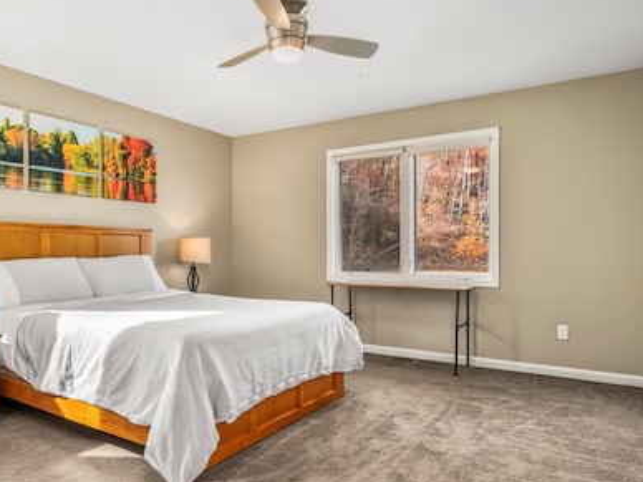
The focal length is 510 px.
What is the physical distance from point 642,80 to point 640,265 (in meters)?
1.47

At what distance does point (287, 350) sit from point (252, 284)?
317 centimetres

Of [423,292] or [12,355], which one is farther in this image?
[423,292]

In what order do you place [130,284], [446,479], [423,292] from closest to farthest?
[446,479], [130,284], [423,292]

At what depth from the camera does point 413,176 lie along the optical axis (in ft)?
17.2

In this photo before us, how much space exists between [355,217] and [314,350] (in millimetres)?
2552

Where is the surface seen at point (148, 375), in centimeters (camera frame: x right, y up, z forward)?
(-86, -66, 242)

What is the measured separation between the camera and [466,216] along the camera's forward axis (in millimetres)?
5004

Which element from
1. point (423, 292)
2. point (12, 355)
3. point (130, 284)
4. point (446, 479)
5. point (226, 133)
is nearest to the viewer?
point (446, 479)

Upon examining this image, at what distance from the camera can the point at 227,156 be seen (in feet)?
20.4

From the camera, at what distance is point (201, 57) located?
375 centimetres

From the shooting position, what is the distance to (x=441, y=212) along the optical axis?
5123 mm

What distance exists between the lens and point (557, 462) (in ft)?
8.91

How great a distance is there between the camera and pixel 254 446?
278cm

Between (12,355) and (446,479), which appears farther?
(12,355)

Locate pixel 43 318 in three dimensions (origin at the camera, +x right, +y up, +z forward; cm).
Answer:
(-174, -49, 301)

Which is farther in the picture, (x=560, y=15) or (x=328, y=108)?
(x=328, y=108)

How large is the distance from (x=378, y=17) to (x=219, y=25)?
39.6 inches

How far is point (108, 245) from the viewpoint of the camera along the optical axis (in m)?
4.56

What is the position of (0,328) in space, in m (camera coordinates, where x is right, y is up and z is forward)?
(-2.14, -0.59, 3.18)

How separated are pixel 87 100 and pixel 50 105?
38 cm

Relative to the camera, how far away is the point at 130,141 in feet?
16.0

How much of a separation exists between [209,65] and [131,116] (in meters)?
1.42
